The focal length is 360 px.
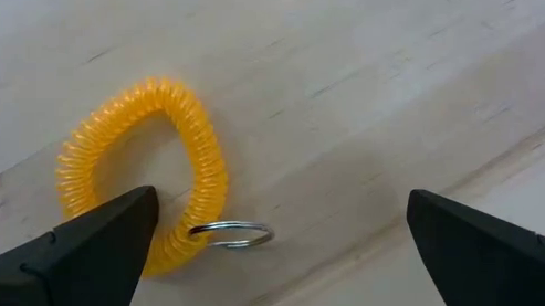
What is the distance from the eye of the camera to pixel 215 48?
3.99 inches

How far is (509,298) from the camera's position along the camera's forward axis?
7.5 cm

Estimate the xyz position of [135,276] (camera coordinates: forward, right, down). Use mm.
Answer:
(94, -37, 33)

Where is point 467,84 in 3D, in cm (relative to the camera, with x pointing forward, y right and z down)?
(11.3, 6.0, -2.1)

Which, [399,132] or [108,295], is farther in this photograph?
[399,132]

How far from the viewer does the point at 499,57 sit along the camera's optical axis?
11.3 cm

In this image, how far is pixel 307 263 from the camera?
113 mm

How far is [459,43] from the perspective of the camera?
0.364ft

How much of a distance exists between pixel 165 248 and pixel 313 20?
0.079 meters

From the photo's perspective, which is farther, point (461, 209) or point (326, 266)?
point (326, 266)

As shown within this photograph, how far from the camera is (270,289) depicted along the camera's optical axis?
113 mm

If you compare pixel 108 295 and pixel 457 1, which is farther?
pixel 457 1

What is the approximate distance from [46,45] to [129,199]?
49 millimetres

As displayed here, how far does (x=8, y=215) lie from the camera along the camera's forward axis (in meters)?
0.099

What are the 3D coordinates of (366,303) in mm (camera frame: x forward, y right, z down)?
(118, 30, 48)

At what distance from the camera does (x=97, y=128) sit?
97 mm

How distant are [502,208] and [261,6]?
10.0 cm

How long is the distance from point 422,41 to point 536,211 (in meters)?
0.068

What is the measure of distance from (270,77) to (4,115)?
7.6 centimetres

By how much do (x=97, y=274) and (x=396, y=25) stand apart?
10.3 centimetres

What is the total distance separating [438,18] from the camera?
0.358 ft
